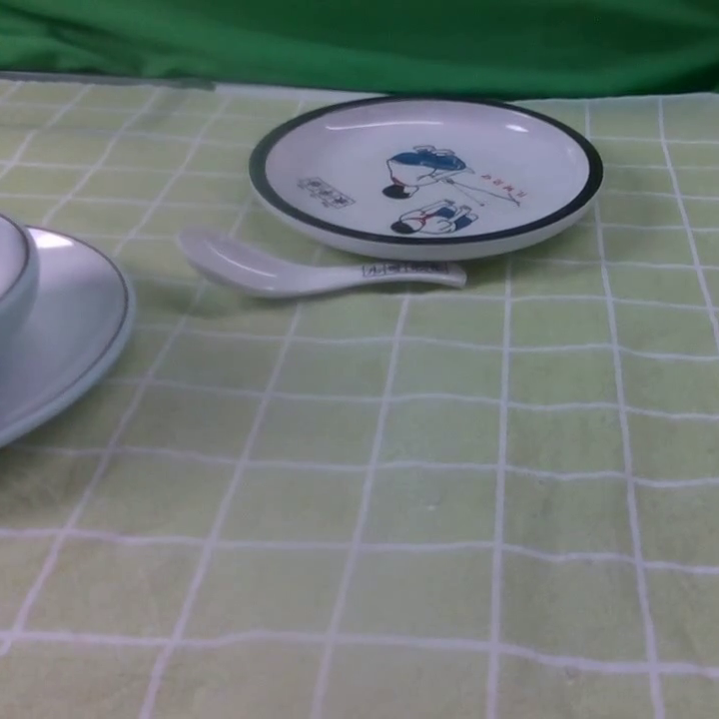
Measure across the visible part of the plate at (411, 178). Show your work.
True span ≈ 19.0 cm
Edge pixels: (251, 178), (602, 178)
Apparent span = 602 - 251 = 351 px
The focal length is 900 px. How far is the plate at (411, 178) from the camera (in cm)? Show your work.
Distance from the camera = focal length * true span / apparent span = 900 * 19.0 / 351 = 48.7 cm
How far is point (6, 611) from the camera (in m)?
0.278
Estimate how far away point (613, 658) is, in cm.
26.8
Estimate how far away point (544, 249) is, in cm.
47.4
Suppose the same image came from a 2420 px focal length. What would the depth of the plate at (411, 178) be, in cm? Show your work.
Distance from the camera = focal length * true span / apparent span = 2420 * 19.0 / 351 = 131.0 cm
